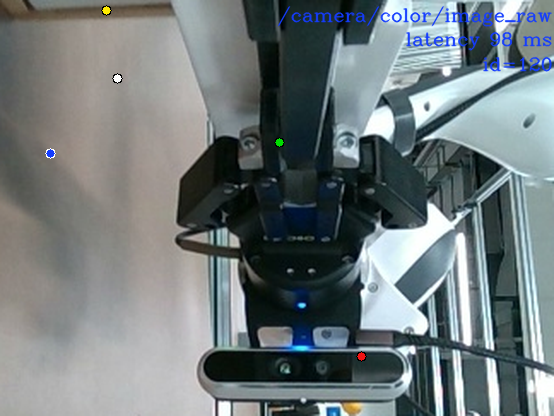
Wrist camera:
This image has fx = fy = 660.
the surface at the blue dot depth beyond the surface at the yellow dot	2.3 inches.
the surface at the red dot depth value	12.7 inches.
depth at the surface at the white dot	24.7 inches.
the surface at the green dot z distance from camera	8.3 inches.
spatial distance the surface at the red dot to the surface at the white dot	16.1 inches.
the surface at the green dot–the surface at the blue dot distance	10.6 inches.
